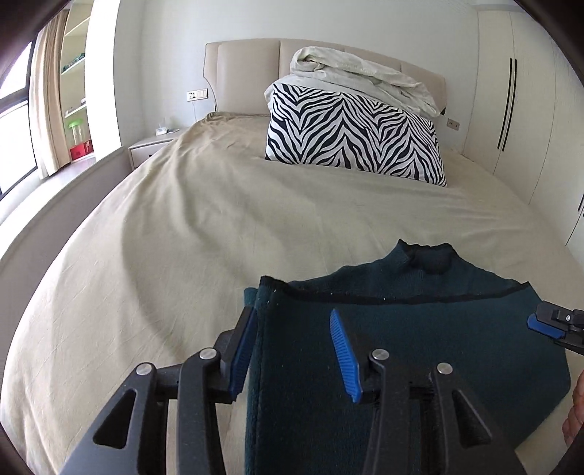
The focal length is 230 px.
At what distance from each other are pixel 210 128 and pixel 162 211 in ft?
2.808

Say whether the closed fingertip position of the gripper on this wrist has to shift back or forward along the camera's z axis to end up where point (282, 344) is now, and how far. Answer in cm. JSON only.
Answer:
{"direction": "forward", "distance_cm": 4.5}

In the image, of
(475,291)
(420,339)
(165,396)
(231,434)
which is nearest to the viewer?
(165,396)

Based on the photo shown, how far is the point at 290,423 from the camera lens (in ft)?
0.424

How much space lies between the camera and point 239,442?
0.403 ft

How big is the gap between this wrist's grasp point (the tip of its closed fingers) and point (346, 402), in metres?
0.094

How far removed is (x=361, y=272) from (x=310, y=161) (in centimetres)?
44.3

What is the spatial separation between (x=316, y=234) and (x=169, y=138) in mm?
1444

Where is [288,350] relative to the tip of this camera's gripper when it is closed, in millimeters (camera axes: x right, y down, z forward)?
(-3, 45, 42)

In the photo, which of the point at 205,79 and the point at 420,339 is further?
the point at 205,79

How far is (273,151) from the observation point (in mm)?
591

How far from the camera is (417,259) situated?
0.273m

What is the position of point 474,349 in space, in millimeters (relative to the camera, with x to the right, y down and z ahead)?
(202, 107, 170)

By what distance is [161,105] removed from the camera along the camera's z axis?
130.4cm

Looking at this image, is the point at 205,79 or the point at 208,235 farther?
the point at 205,79

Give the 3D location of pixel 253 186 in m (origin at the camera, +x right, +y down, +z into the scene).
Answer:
(-0.080, -0.134, 0.435)

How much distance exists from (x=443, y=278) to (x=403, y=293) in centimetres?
8.2

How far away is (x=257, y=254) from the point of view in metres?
0.288

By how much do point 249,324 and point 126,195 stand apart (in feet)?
1.624

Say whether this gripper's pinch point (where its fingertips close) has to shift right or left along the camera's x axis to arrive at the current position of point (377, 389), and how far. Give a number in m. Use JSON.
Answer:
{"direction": "right", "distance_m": 0.028}

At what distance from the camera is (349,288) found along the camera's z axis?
0.241 meters

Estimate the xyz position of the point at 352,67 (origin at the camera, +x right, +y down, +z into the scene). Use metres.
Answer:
(0.211, -0.663, 0.575)

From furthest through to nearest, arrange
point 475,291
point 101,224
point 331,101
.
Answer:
point 331,101 → point 101,224 → point 475,291

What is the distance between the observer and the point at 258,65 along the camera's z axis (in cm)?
110.0

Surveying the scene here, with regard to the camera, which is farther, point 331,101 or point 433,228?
point 331,101

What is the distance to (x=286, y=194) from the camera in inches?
16.36

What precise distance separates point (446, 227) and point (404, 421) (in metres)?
0.453
